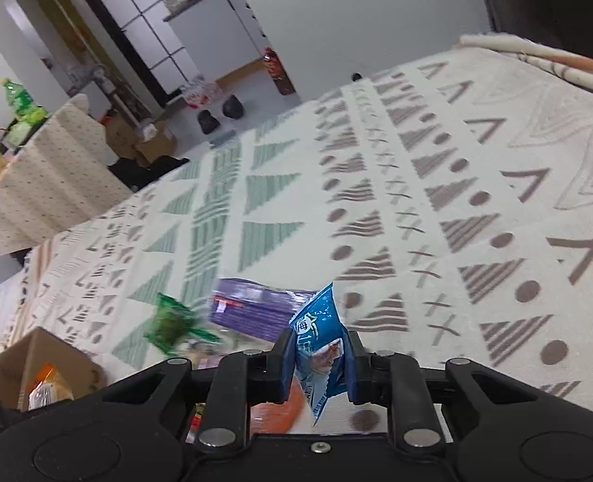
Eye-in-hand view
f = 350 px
What's the extra depth of the surface at (530, 99) beyond the surface at (347, 412)? 3.0 inches
What's the extra depth of the surface at (375, 196) beyond the blue packet near (318, 333)? 6.9 inches
What's the extra depth of the surface at (156, 3) beyond the surface at (404, 299)? 84.1 inches
